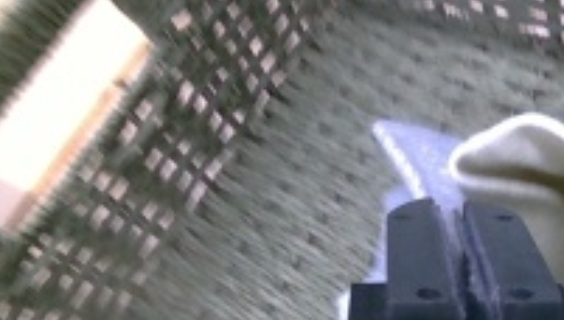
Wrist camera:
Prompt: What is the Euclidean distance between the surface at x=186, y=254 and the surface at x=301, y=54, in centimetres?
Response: I'd say 10.3 cm.

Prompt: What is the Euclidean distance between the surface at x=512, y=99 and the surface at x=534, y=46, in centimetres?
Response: I'd say 2.6 cm.

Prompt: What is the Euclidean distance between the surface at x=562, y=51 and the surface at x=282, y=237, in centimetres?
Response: I'd say 13.4 cm.

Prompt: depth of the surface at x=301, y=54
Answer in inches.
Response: About 11.3 in from the camera.

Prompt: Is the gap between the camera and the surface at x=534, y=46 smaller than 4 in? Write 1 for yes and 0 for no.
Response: 0

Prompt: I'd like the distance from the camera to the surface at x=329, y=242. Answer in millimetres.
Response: The depth is 237 mm.

